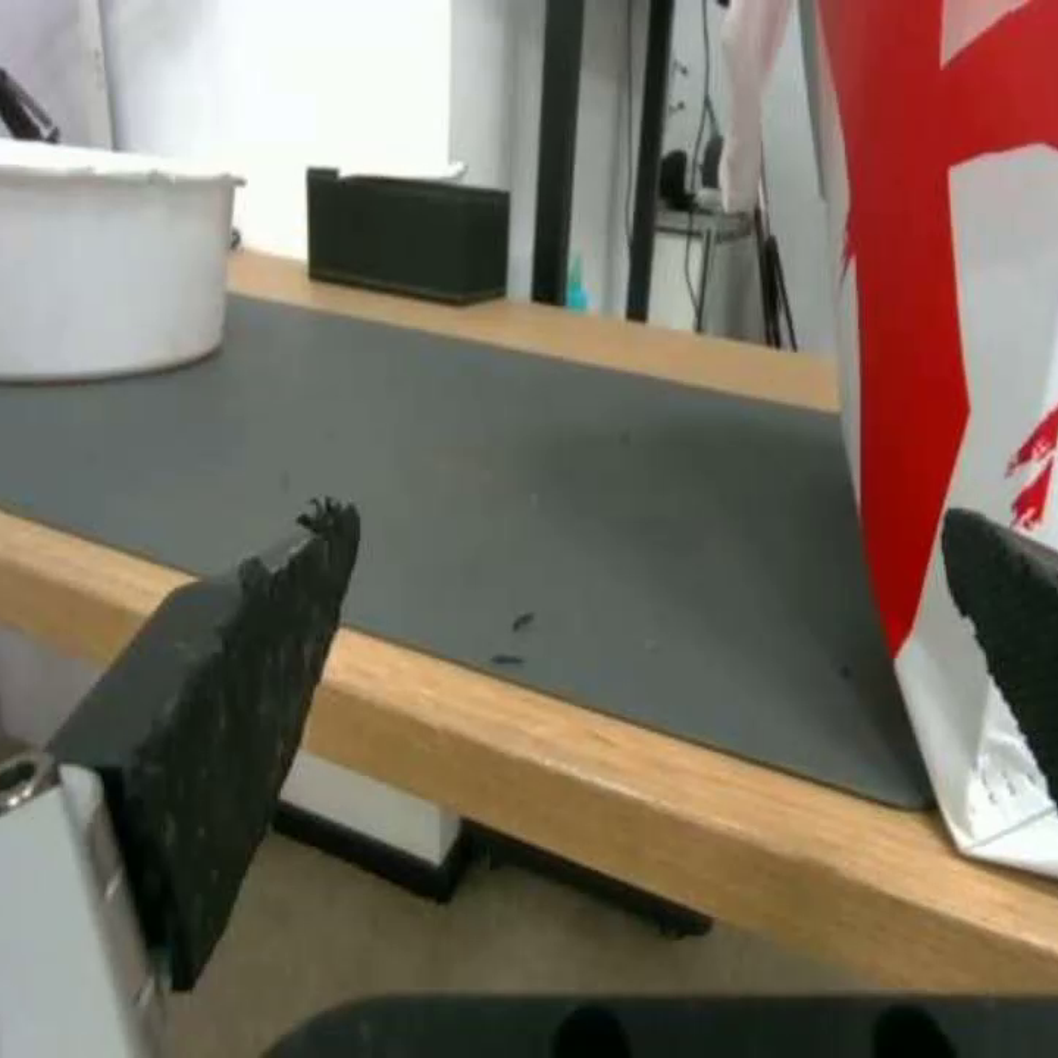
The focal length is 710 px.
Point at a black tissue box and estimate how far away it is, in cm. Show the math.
Position in the image: (429, 240)
Edges: (309, 226), (506, 249)
Size in pixels = √((506 - 309)² + (249 - 226)²) = 198 px
Real size ≈ 22.7 cm
Distance from the camera = focal length × real size / size in pixels = 710 × 22.7 / 198 = 81.4 cm
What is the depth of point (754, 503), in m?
0.38
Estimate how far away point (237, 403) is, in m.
0.44
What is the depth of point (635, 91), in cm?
140.7
